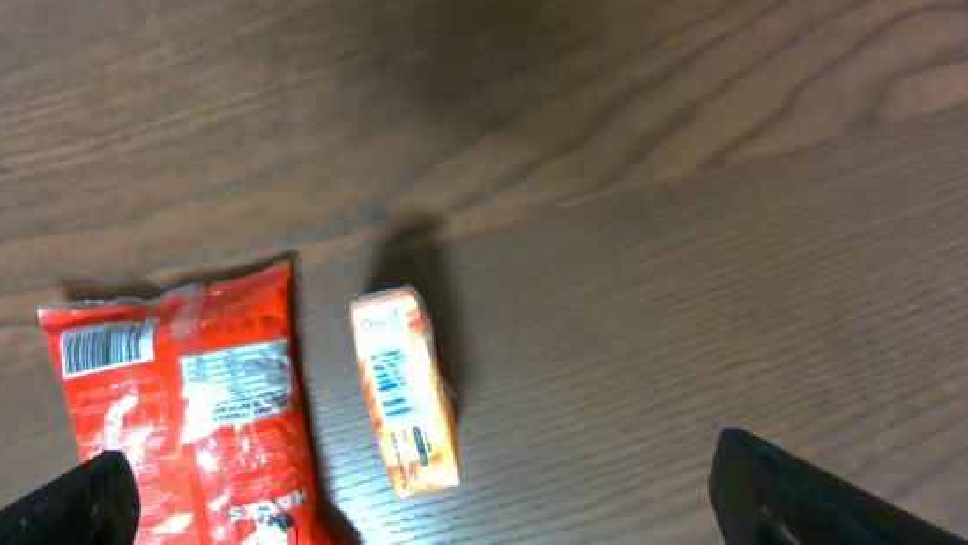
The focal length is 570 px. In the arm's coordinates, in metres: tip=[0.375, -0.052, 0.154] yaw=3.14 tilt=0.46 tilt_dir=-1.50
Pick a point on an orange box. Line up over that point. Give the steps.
Orange box: pixel (401, 378)
Where the gripper would land: (421, 387)
Gap right in the image ≈ -0.008 m
Gap up in the image ≈ 0.004 m
Image right, in the arm's axes = (cos(yaw), sin(yaw)) = (cos(3.14), sin(3.14)) = (-1.000, 0.002)
Image up, in the arm's axes = (-sin(yaw), cos(yaw)) = (-0.002, -1.000)
Move = gap right × image right + gap up × image up = -0.008 × (-1.000, 0.002) + 0.004 × (-0.002, -1.000) = (0.008, -0.004) m
New position = tip + move = (0.375, -0.052) + (0.008, -0.004) = (0.383, -0.056) m
Length of the move = √(0.008² + (-0.004)²) = 0.009 m
Already lined up (within 0.02 m)? 0.009 < 0.02, so yes
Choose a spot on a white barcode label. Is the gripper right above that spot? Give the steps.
White barcode label: pixel (103, 346)
Where the gripper would land: (421, 387)
Gap right in the image ≈ -0.132 m
Gap up in the image ≈ 0.013 m
Image right, in the arm's axes = (cos(yaw), sin(yaw)) = (cos(3.14), sin(3.14)) = (-1.000, 0.002)
Image up, in the arm's axes = (-sin(yaw), cos(yaw)) = (-0.002, -1.000)
Move = gap right × image right + gap up × image up = -0.132 × (-1.000, 0.002) + 0.013 × (-0.002, -1.000) = (0.132, -0.013) m
New position = tip + move = (0.375, -0.052) + (0.132, -0.013) = (0.507, -0.065) m
Length of the move = √(0.132² + (-0.013)²) = 0.133 m
Lined up (within 0.02 m)? 0.133 ≥ 0.02, so no
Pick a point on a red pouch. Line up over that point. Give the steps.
Red pouch: pixel (173, 362)
Where the gripper would land: (421, 387)
Gap right in the image ≈ -0.101 m
Gap up in the image ≈ 0.007 m
Image right, in the arm's axes = (cos(yaw), sin(yaw)) = (cos(3.14), sin(3.14)) = (-1.000, 0.002)
Image up, in the arm's axes = (-sin(yaw), cos(yaw)) = (-0.002, -1.000)
Move = gap right × image right + gap up × image up = -0.101 × (-1.000, 0.002) + 0.007 × (-0.002, -1.000) = (0.101, -0.007) m
New position = tip + move = (0.375, -0.052) + (0.101, -0.007) = (0.476, -0.059) m
Length of the move = √(0.101² + (-0.007)²) = 0.101 m
Already lined up (within 0.02 m)? 0.101 ≥ 0.02, so no
